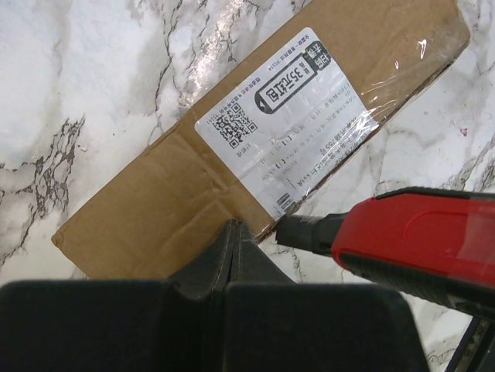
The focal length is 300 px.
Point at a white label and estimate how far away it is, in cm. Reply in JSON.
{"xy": [290, 132], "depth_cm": 14.8}
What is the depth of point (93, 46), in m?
0.19
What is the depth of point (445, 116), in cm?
25.5
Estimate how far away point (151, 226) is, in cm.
14.4
